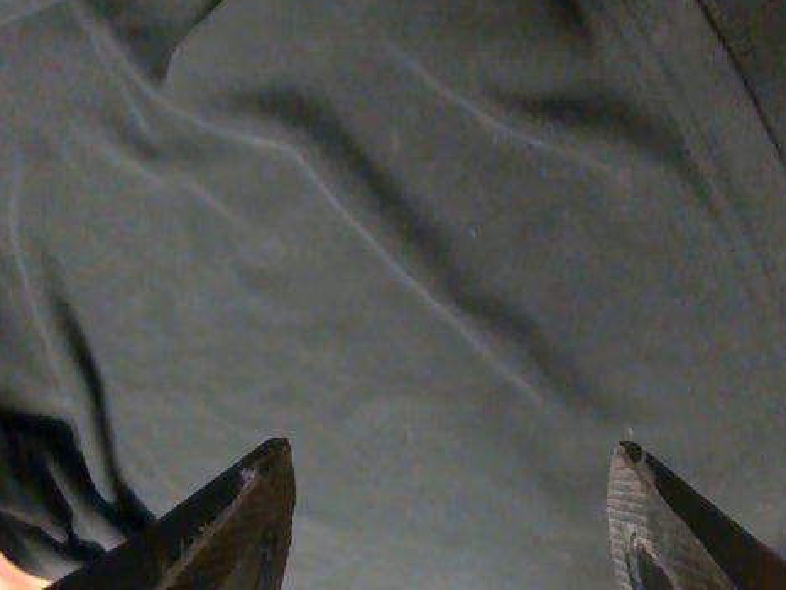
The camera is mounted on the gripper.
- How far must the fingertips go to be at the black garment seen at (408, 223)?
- 4.7 inches
